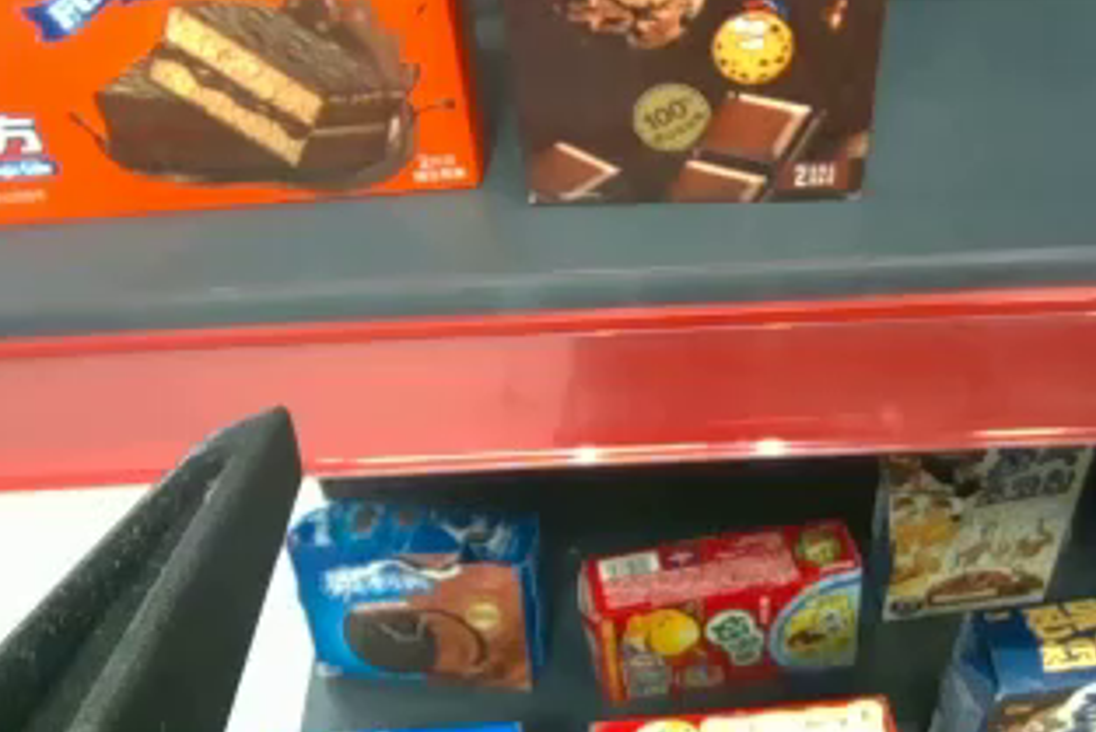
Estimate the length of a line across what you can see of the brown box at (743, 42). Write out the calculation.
True size ≈ 8.3 cm
Opposite edges: (509, 42), (877, 42)
Size in the image = 877 - 509 = 368 px
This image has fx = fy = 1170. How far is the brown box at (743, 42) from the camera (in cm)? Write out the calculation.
Distance from the camera = focal length · true size / size in the image = 1170 · 8.3 / 368 = 26.4 cm
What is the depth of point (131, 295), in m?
0.281
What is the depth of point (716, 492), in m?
0.660
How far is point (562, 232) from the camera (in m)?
0.291
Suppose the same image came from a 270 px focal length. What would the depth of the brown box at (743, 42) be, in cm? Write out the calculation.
Distance from the camera = focal length · true size / size in the image = 270 · 8.3 / 368 = 6.1 cm
